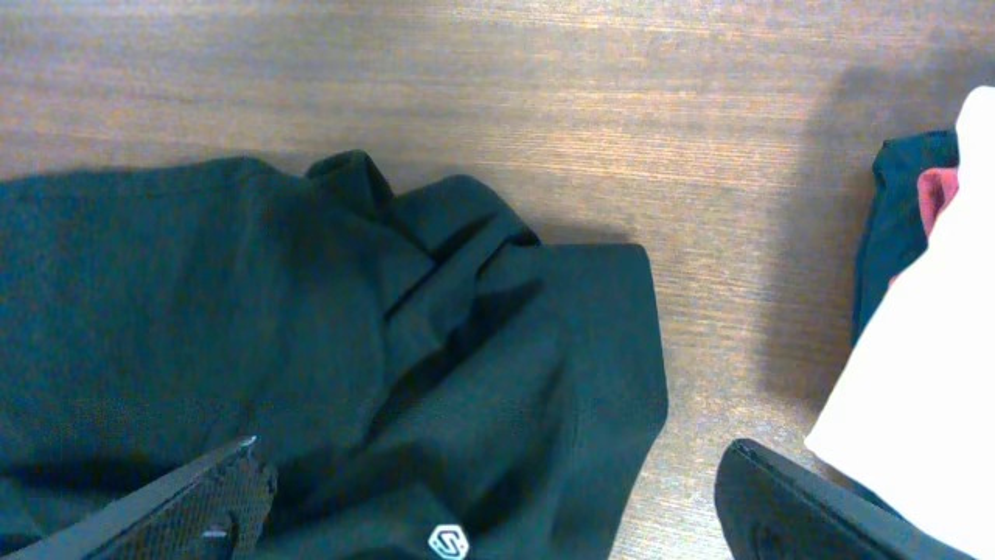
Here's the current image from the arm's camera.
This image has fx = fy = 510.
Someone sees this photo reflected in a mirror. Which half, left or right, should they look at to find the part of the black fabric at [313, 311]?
Right

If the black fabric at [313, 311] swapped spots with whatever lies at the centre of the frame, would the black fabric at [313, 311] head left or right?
Right

